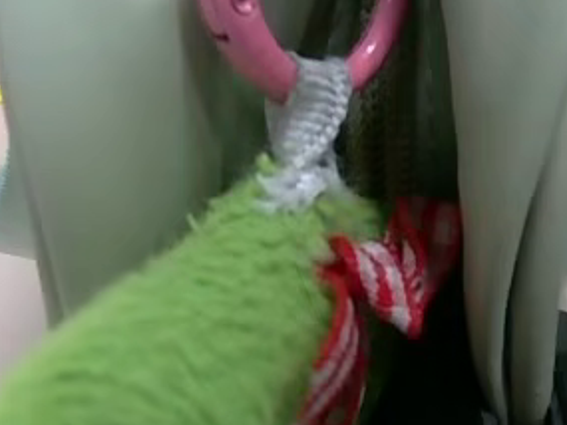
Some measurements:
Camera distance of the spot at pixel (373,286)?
64 mm.

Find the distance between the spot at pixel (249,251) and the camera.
63 mm.

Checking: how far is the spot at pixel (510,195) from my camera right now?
57 mm.

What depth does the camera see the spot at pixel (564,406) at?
61 mm.

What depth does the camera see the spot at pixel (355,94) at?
72 mm.

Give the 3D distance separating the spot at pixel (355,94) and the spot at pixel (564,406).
33 mm.

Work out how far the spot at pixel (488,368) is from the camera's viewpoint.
62 mm.

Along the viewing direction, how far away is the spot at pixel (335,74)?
69 mm.

